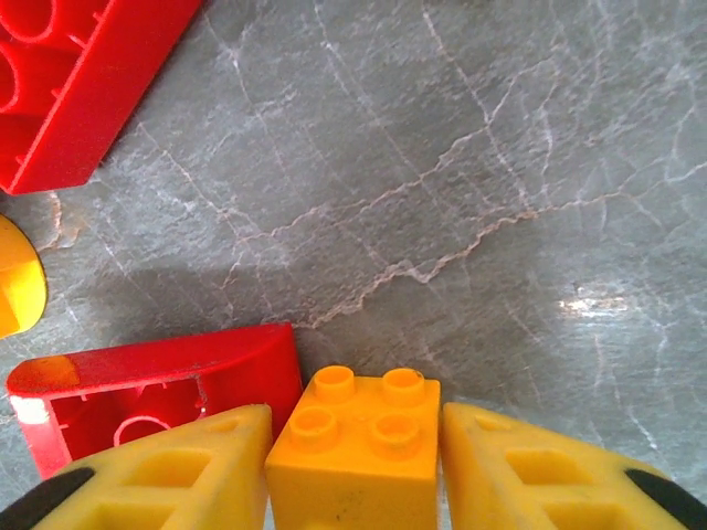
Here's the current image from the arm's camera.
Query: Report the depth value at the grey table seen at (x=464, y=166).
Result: 9 centimeters
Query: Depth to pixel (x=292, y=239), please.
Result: 10 centimeters
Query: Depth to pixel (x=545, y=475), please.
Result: 7 centimeters
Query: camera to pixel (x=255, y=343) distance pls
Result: 9 centimeters
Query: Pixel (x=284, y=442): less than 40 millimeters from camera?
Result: no
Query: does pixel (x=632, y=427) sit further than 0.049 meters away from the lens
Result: yes
